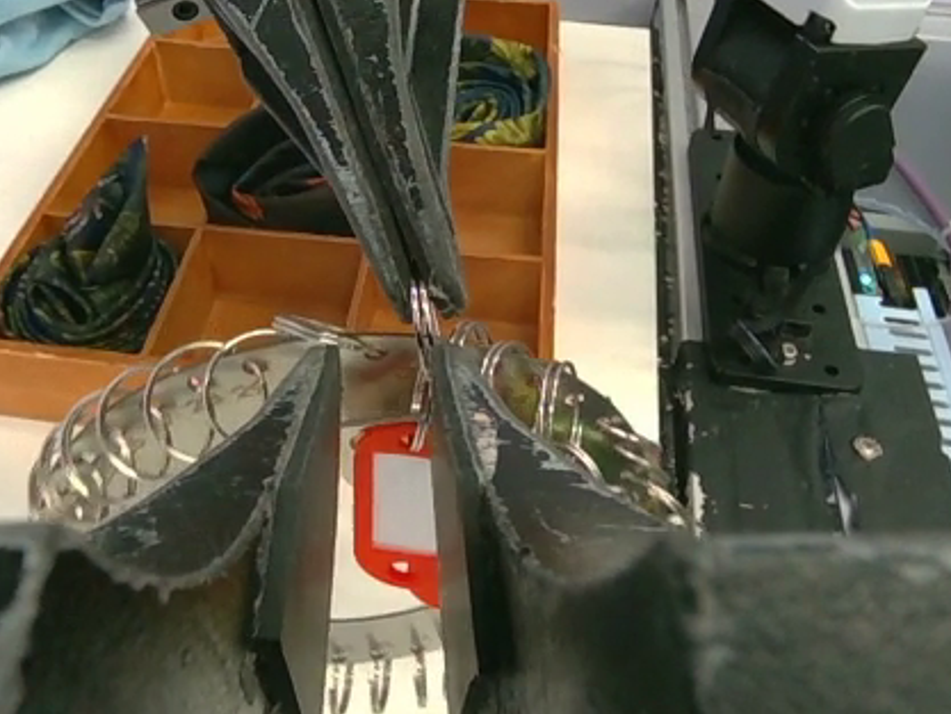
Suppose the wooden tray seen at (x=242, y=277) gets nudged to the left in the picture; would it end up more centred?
No

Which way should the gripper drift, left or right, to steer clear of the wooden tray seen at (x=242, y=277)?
Right

